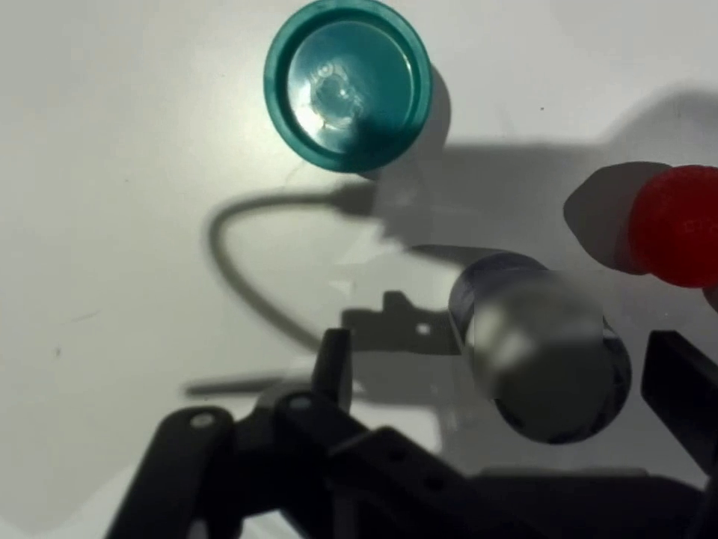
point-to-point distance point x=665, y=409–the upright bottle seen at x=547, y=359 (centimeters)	3
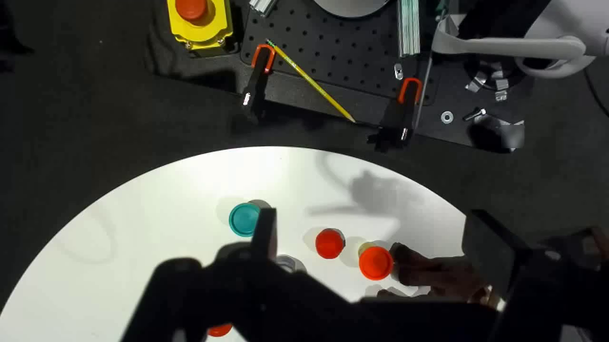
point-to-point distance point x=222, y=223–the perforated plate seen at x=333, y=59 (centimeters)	34
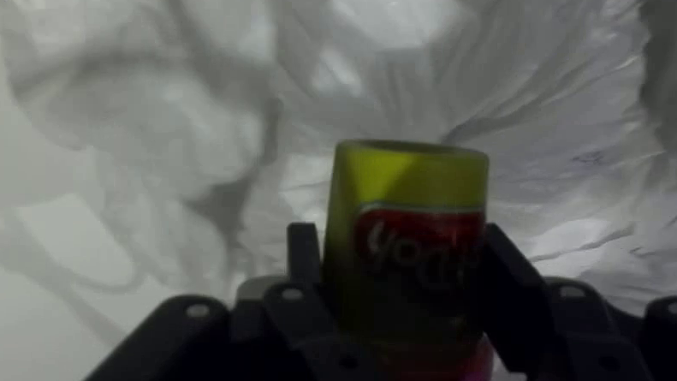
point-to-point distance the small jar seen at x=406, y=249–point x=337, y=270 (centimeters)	2
